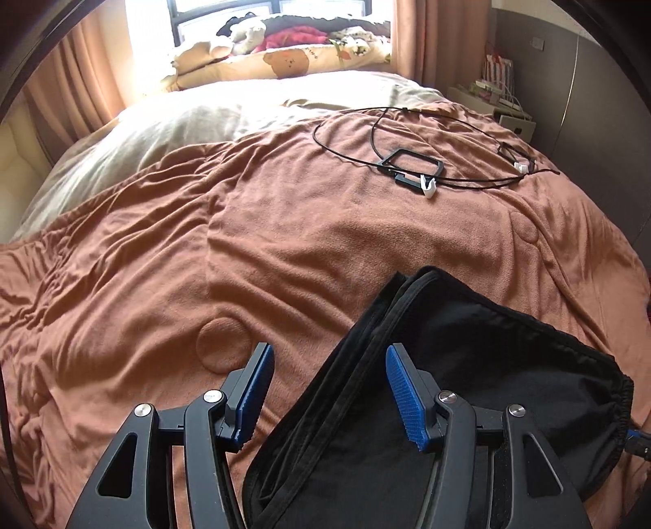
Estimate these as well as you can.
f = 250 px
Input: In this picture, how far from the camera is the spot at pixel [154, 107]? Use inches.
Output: 21
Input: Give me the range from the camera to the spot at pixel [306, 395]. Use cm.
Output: 18
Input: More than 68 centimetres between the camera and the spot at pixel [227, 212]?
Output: No
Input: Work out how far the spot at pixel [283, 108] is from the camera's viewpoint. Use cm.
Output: 55
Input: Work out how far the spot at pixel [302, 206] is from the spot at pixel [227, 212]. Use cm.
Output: 10
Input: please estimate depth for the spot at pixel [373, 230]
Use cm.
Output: 24
